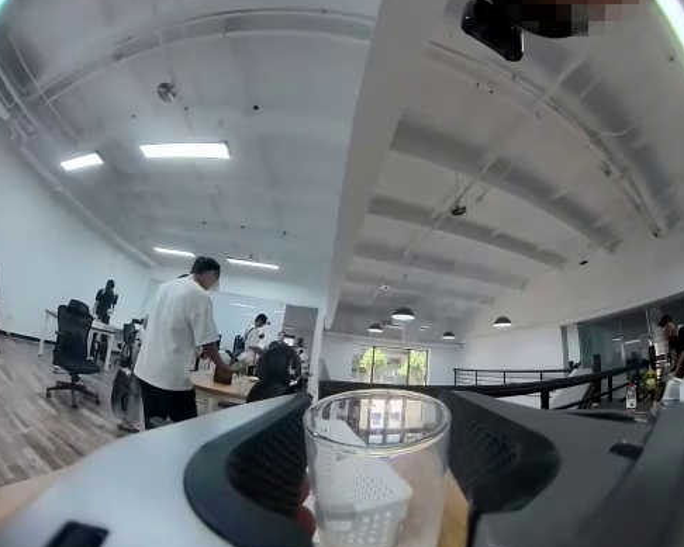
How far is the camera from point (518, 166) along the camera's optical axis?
89.49 inches

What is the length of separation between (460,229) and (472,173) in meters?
1.65

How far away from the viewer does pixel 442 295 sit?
645.9cm

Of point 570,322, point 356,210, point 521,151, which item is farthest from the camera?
point 570,322

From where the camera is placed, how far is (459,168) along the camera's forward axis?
98.14 inches

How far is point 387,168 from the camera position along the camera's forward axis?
3.03 metres

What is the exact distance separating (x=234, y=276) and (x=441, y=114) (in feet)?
19.38

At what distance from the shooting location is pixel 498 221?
3.51m

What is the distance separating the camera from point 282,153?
3.00 m

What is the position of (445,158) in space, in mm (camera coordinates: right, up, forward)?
(1336, 1587, 2479)

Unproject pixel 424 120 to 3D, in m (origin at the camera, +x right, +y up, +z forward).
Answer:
(0.923, 1.873, 2.155)

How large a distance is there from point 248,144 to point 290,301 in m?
4.01

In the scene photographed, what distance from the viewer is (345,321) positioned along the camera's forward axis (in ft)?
21.95

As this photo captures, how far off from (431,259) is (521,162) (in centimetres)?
334.5

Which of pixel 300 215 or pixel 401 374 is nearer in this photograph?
pixel 300 215

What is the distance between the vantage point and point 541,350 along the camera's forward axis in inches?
173.26

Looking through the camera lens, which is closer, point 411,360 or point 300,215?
point 300,215

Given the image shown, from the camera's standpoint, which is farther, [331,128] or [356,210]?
[331,128]

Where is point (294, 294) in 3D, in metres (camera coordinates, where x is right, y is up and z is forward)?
(-1.323, -0.579, 5.926)

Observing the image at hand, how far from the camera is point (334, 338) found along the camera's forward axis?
628.0 centimetres

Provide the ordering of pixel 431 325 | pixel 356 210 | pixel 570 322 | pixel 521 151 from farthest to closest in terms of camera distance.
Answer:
pixel 431 325 > pixel 570 322 > pixel 521 151 > pixel 356 210

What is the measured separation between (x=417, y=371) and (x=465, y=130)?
6.33 m

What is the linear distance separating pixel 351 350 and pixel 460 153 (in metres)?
5.65
